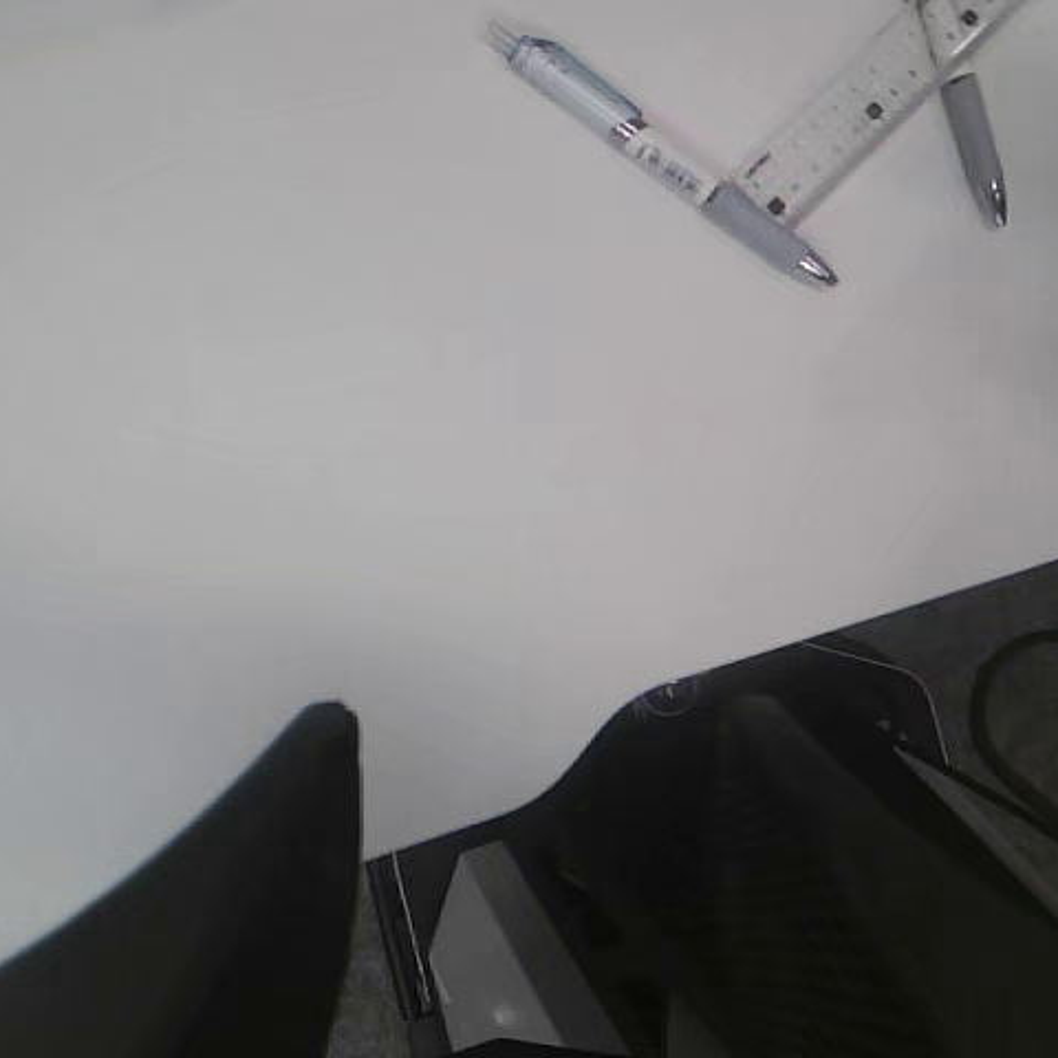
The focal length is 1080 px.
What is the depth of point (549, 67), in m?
0.370
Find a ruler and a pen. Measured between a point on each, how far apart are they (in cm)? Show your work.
Ruler: at (933, 38), depth ~ 39.7 cm
Pen: at (543, 65), depth ~ 36.9 cm
Offset in the image plane ~ 14.3 cm
Depth offset = 39.7 - 36.9 = 2.8 cm
Straight-line distance = sqrt(offset in the image plane**2 + depth offset**2) = sqrt(14.3**2 + 2.8**2) = 14.6 cm
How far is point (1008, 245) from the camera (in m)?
0.406
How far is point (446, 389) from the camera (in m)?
0.364
